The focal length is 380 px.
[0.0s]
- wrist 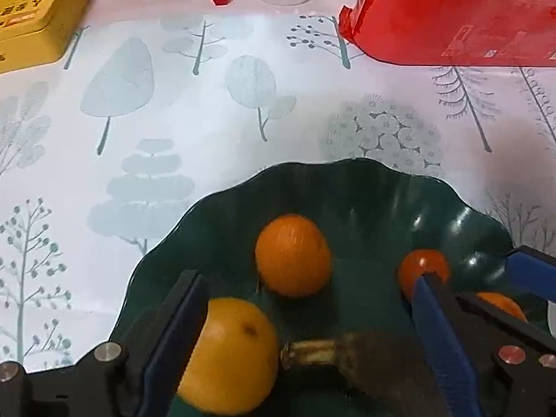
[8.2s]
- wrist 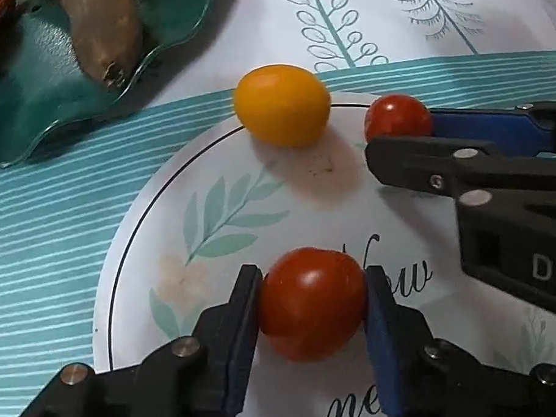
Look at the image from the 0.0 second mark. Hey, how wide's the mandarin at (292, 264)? 35 millimeters wide.
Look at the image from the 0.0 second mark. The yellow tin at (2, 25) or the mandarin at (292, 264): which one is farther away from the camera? The yellow tin is further away.
